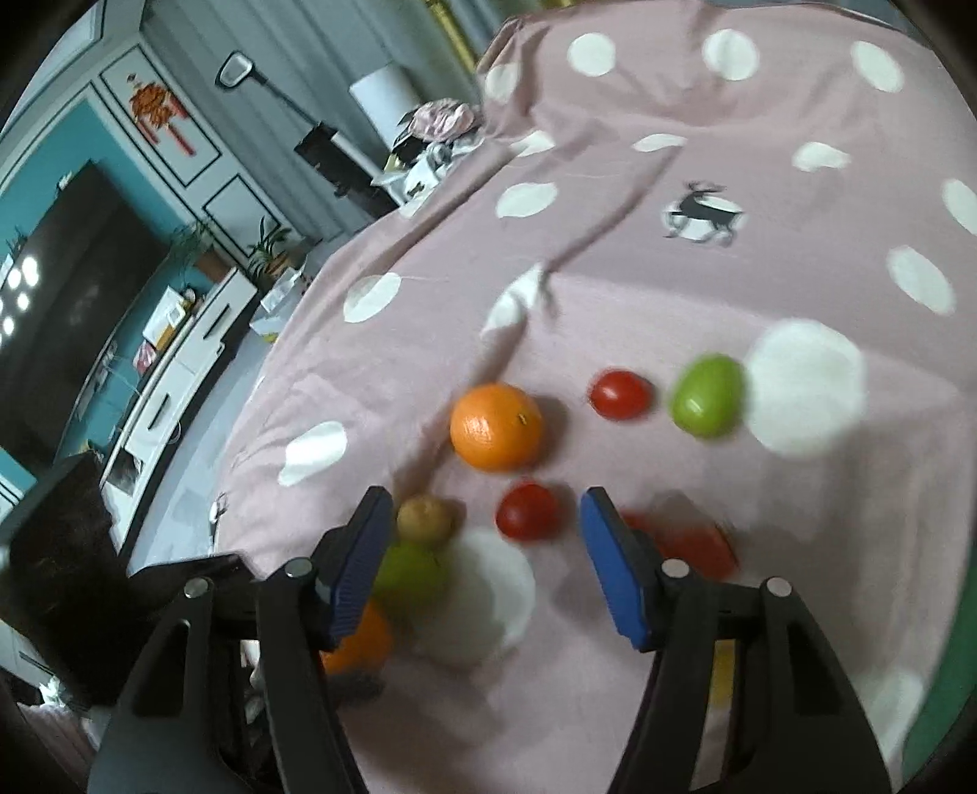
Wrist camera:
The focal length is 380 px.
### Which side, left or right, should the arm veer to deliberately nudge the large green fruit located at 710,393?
right

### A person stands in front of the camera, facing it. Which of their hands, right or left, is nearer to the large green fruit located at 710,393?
left

